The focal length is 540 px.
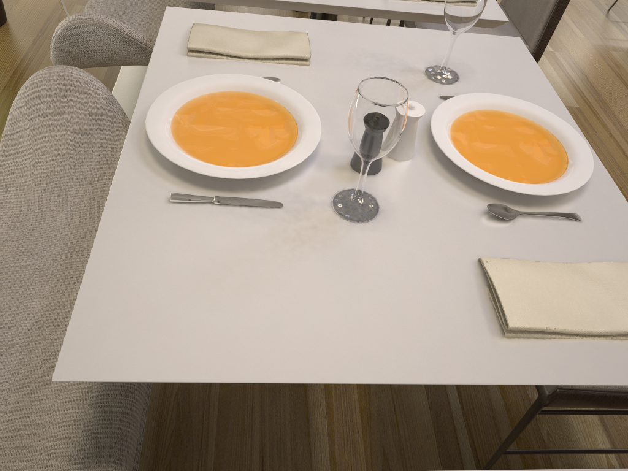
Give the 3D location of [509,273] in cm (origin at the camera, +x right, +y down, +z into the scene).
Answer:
(30, 9, 84)

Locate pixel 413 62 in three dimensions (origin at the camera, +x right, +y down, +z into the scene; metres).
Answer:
(0.24, -0.36, 1.30)

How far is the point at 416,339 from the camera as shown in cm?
76

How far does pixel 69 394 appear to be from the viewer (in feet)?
2.96

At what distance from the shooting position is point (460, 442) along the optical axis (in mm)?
1443

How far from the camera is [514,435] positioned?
4.04 ft

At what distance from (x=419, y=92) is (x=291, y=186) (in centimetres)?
44

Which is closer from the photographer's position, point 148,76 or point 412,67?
point 148,76

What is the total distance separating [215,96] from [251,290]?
1.52 feet

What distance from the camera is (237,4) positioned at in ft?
4.88

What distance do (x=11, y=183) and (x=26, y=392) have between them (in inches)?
21.9

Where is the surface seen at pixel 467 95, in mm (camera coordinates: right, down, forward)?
(327, -250, 1162)

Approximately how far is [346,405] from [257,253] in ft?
2.68

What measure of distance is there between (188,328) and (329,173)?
39 centimetres

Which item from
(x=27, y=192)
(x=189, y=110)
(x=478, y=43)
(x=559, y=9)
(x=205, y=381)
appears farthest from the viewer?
(x=559, y=9)

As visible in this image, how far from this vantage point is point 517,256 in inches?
35.1

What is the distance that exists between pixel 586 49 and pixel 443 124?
104 inches

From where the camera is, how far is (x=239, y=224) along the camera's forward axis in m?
0.87

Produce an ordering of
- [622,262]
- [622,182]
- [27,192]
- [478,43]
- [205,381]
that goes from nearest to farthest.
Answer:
1. [205,381]
2. [622,262]
3. [27,192]
4. [478,43]
5. [622,182]

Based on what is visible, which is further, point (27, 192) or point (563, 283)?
point (27, 192)

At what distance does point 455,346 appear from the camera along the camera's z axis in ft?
2.47

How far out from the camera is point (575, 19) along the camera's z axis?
138 inches

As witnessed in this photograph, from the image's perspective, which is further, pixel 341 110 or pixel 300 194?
pixel 341 110
